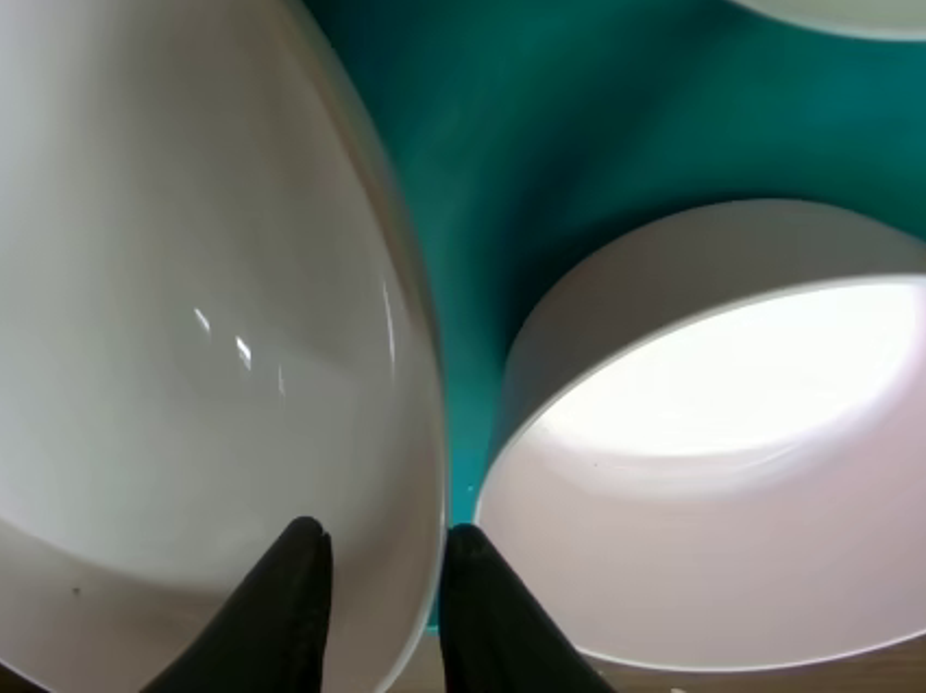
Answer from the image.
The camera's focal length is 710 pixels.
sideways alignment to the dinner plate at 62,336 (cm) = left: 5.9
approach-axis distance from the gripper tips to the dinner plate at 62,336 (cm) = 4.4
